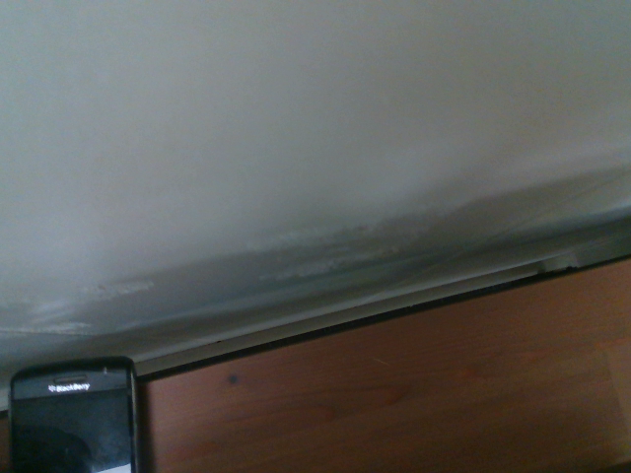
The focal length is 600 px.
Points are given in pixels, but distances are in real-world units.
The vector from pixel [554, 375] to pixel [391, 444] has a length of 91 millimeters.
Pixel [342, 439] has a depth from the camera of 296 millimeters.
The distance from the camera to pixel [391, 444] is 297 millimeters.
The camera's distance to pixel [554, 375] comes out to 310 millimeters.
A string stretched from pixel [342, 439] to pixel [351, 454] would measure 8 millimeters.
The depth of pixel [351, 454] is 295 millimeters.
